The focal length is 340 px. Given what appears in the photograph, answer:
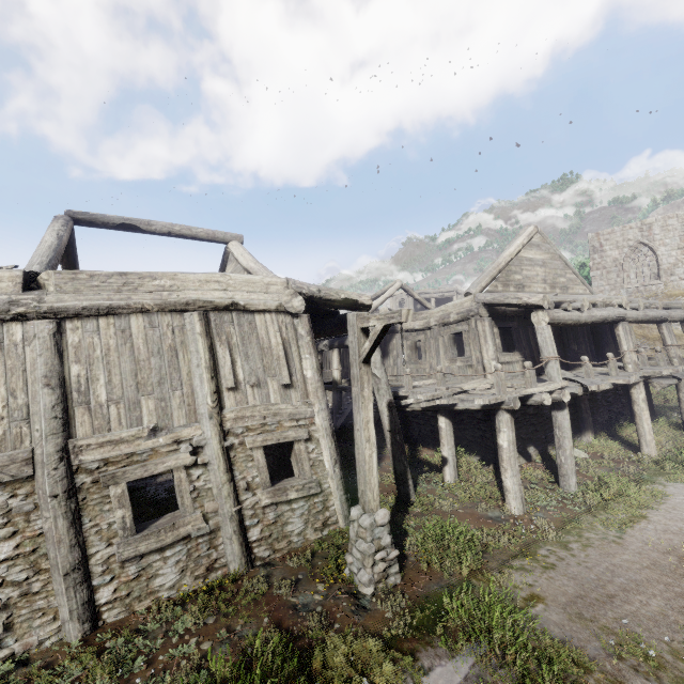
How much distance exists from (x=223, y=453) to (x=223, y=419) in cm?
66

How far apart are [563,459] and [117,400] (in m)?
10.8

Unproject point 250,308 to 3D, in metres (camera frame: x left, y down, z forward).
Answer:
(2.01, -0.74, 7.52)

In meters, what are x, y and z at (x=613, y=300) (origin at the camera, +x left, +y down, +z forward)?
(-9.74, -1.47, 12.25)

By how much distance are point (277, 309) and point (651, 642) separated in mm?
7927

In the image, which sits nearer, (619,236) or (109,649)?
(109,649)

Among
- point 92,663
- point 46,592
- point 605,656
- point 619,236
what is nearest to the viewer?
point 605,656

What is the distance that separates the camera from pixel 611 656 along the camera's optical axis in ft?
13.9

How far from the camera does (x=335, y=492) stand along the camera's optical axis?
7926 millimetres

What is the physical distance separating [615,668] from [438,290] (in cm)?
3379

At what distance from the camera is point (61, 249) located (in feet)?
25.6

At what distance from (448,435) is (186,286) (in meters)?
8.26

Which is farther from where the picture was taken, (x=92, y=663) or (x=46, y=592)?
(x=46, y=592)

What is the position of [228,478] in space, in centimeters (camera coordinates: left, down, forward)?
(223, 267, 671)

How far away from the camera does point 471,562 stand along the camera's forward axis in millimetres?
6156

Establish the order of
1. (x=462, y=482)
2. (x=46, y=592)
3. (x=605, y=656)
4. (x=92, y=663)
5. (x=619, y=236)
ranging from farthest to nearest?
(x=619, y=236) > (x=462, y=482) > (x=46, y=592) > (x=92, y=663) > (x=605, y=656)

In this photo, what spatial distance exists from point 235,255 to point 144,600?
884 centimetres

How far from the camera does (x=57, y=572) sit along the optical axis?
5219 millimetres

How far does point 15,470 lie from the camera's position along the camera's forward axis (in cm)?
517

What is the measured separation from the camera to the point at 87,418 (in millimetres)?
5770

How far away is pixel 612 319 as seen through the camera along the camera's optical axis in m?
11.7

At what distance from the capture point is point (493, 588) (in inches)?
203

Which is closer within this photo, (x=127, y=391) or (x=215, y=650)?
(x=215, y=650)
